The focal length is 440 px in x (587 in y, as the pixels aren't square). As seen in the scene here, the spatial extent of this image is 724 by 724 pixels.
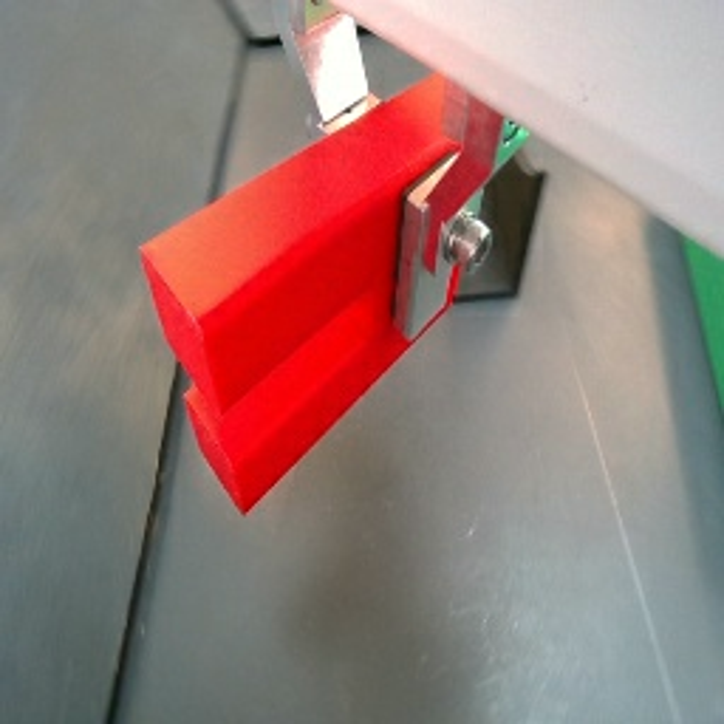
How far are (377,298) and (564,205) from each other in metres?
0.253

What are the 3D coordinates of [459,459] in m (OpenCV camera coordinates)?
(0.059, 0.040, 0.247)

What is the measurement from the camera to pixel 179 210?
1.072ft

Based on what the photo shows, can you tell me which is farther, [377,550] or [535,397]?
[535,397]

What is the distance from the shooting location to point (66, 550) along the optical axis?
207 millimetres

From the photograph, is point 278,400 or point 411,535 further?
point 411,535

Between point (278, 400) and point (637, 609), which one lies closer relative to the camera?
point (278, 400)

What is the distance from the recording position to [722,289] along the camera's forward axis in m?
0.255

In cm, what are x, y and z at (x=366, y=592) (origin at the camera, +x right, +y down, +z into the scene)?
(0.6, 8.5, 22.0)

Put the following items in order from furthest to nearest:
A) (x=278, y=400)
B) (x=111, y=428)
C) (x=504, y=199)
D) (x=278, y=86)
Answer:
(x=278, y=86), (x=504, y=199), (x=111, y=428), (x=278, y=400)

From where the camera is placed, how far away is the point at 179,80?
1.247 feet

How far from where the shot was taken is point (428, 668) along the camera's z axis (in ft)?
0.665

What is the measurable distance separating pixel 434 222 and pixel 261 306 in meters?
0.052

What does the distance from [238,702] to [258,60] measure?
444 millimetres

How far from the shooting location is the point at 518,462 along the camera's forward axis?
243mm

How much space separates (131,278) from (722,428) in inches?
13.91

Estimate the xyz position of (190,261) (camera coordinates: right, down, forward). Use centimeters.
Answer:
(-3.7, -1.8, 10.0)

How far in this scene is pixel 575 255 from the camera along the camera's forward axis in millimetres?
307

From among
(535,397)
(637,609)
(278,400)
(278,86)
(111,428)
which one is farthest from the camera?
(278,86)

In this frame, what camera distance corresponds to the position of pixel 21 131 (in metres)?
0.266

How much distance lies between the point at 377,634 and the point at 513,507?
0.086 meters

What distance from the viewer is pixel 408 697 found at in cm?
19.8

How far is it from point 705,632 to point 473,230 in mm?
189
